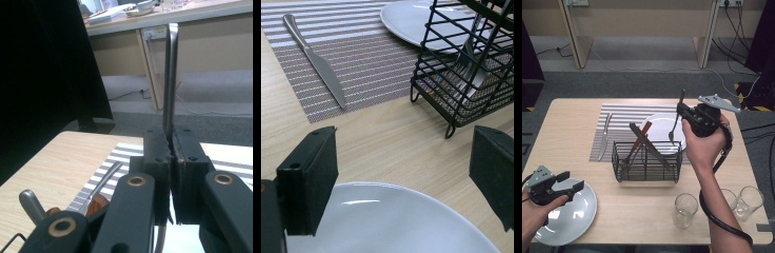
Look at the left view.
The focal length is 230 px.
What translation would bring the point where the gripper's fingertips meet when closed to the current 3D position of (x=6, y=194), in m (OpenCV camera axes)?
(-0.294, 0.149, 0.439)

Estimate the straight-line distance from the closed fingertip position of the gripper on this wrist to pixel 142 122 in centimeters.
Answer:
172.2

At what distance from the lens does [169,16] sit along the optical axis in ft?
4.69

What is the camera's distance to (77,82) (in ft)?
5.42

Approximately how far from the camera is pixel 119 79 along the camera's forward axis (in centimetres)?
276.1

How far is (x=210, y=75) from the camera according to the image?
2.28m

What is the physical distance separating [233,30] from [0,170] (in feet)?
5.22

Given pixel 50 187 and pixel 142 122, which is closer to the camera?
pixel 50 187

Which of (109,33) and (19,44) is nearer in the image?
(19,44)

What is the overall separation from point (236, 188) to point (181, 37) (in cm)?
158.7

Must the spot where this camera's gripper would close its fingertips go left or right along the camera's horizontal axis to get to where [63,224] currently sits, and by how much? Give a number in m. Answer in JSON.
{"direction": "left", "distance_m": 0.034}

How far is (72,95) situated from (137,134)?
1.791 feet

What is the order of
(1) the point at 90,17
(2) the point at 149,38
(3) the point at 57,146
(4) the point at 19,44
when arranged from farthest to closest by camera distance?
(1) the point at 90,17, (2) the point at 149,38, (4) the point at 19,44, (3) the point at 57,146

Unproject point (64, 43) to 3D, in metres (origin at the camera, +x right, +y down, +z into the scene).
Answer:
(-0.391, -0.530, 1.500)

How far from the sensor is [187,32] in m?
1.45

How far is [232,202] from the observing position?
0.06 meters

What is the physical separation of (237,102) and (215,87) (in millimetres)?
359

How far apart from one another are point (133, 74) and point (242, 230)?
185.3cm

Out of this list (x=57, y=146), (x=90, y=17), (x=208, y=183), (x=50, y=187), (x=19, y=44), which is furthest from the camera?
(x=90, y=17)

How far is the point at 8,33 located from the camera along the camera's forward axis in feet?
4.45

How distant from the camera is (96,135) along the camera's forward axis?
0.66 meters

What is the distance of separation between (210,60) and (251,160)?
1235 mm

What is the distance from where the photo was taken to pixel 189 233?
0.34 metres

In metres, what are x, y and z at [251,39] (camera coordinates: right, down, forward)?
(0.748, -0.521, 1.307)

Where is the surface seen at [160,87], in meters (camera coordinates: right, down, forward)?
(0.290, -0.321, 1.900)

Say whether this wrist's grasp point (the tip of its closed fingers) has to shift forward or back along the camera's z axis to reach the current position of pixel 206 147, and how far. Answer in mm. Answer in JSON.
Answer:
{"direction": "forward", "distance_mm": 377}
